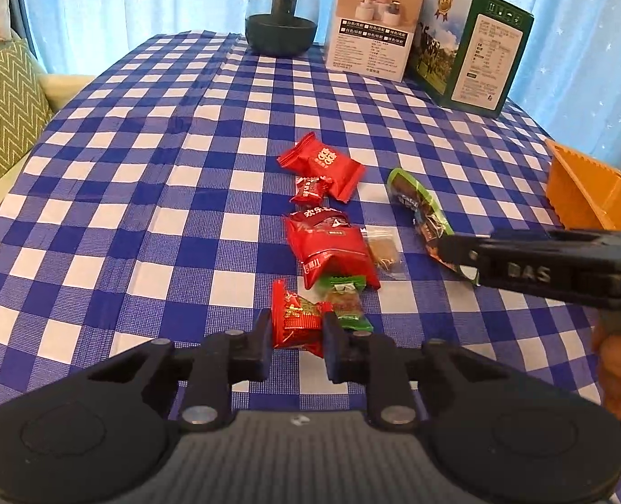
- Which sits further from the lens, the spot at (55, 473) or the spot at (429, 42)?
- the spot at (429, 42)
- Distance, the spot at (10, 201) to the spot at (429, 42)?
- 24.3 in
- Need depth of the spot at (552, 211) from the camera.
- 13.5 in
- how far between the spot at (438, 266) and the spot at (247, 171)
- 7.2 in
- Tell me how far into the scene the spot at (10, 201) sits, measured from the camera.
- 8.6 in
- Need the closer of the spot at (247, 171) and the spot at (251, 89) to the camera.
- the spot at (247, 171)
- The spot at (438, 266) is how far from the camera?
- 10.1 in
